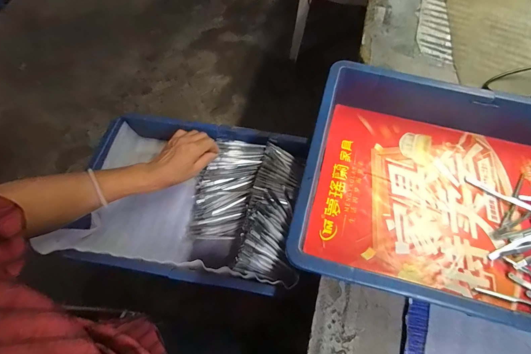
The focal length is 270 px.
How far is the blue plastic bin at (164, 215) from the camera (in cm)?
51.6
